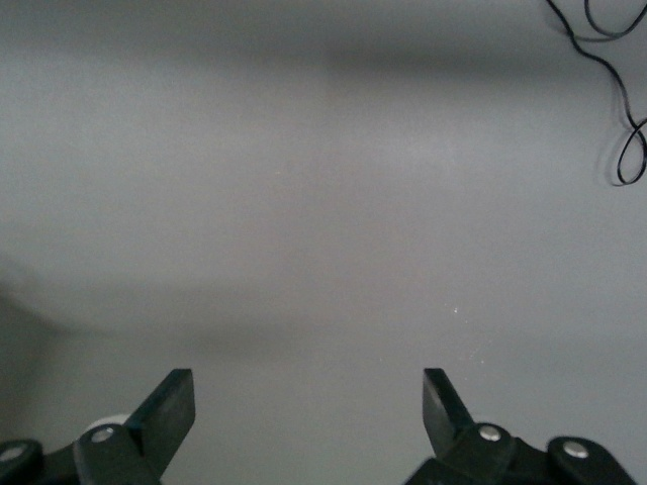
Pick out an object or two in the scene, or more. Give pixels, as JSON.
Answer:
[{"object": "cable", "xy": [624, 91]}]

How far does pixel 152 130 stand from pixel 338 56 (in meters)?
0.261

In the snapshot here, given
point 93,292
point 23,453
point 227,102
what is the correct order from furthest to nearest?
point 93,292
point 227,102
point 23,453

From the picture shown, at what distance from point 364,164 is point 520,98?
21.7cm

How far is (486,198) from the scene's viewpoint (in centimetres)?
52.0

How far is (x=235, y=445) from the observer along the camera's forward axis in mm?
580

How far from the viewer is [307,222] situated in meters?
0.527

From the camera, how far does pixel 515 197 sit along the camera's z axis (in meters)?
0.520

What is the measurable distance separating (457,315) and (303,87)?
0.371 metres

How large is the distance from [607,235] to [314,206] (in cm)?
39.8

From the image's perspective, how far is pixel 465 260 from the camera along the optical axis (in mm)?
533

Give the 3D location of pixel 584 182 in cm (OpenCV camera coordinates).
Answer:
(34.4, -8.2, 51.5)

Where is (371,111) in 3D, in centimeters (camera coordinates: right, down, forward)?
(5.9, -17.1, 50.5)

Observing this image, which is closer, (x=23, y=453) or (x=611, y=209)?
(x=23, y=453)

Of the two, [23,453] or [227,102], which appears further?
[227,102]

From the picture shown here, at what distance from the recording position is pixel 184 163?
20.36 inches

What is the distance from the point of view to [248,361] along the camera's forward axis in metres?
0.559

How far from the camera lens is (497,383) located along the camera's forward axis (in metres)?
0.560
